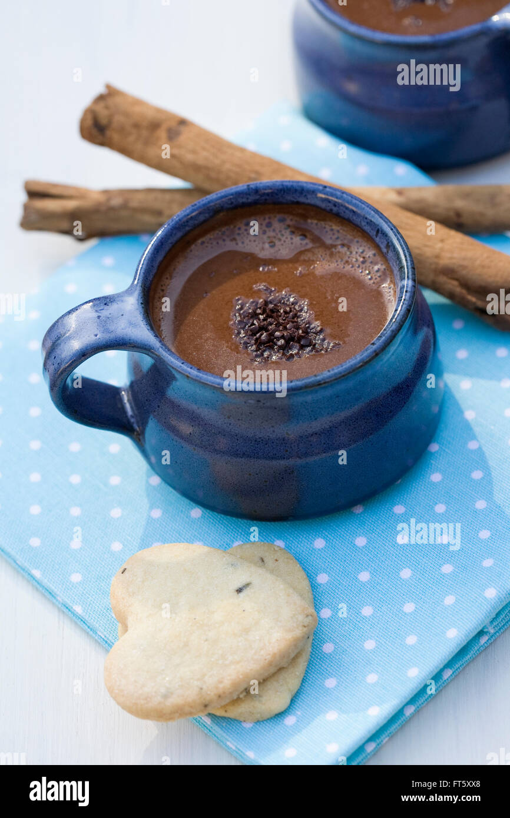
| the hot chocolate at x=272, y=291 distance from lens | 18.6 inches |
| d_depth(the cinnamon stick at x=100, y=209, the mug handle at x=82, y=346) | 4.1 inches |
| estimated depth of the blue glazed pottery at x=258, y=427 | 17.3 inches |
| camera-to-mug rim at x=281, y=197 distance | 18.9 inches |
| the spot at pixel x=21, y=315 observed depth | 20.9 inches |
